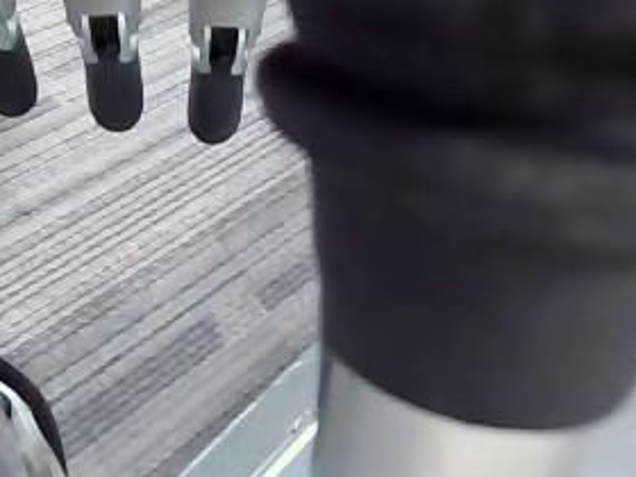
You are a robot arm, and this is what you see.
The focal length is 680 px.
depth of the surface at 362,339
[A] 0.171 m
[B] 0.108 m
[C] 0.273 m
[D] 0.068 m
-> [D] 0.068 m
distance from camera to the surface at 391,119?
[A] 0.030 m
[B] 0.017 m
[C] 0.055 m
-> [C] 0.055 m
What's the camera depth reading for the surface at 571,389?
[A] 0.015 m
[B] 0.066 m
[C] 0.008 m
[D] 0.032 m
-> [B] 0.066 m
how far away is the surface at 584,85 from the camera in this shot
[A] 0.036 m
[B] 0.052 m
-> [B] 0.052 m
How much further from the camera does the surface at 185,335 appear to be than the surface at 291,96?
[A] 0.332 m
[B] 0.477 m
-> [B] 0.477 m
distance from camera to the surface at 87,385?
[A] 0.123 m
[B] 0.243 m
[C] 0.482 m
[D] 0.956 m
-> [C] 0.482 m
